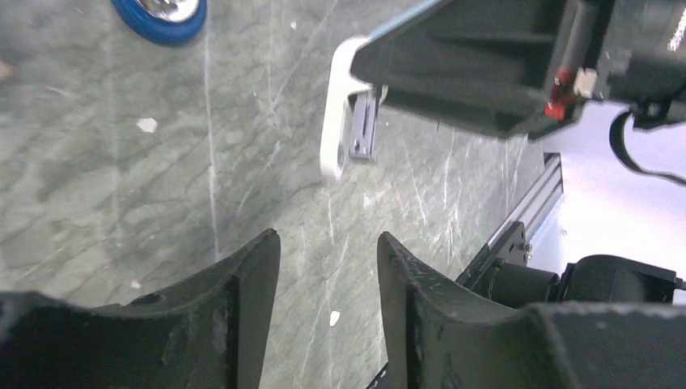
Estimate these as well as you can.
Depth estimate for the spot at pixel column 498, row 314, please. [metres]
0.064 metres
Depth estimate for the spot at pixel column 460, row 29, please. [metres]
0.140 metres
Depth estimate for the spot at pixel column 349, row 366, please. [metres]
0.246 metres
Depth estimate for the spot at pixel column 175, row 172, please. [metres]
0.157 metres
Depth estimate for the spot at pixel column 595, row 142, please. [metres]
0.511 metres
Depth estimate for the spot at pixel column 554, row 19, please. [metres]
0.125 metres
